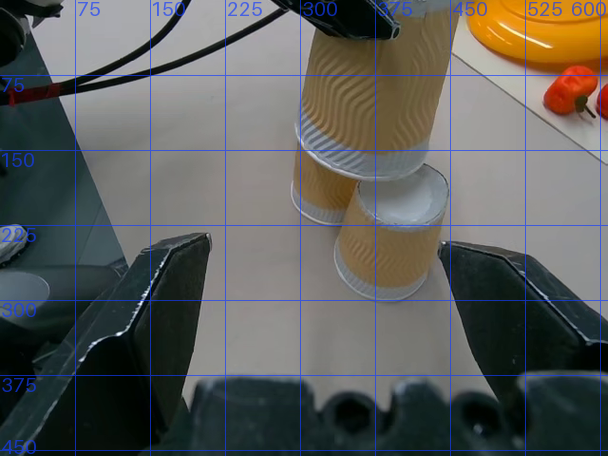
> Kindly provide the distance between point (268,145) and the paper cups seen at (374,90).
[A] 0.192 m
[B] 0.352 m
A
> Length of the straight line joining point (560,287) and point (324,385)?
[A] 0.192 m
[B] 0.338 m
A
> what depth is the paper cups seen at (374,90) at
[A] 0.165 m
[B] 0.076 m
A
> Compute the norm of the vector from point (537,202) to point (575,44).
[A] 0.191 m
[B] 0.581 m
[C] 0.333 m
A
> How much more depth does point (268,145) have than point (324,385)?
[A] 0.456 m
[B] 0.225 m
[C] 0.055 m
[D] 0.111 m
D
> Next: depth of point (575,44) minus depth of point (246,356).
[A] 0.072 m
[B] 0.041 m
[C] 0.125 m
C
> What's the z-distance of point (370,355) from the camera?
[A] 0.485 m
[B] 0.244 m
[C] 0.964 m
B
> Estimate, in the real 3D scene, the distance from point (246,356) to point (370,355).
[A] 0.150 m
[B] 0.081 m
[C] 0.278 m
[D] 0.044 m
B
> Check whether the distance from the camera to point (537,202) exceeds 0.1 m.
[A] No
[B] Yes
B
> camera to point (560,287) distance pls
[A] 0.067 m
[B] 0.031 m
A
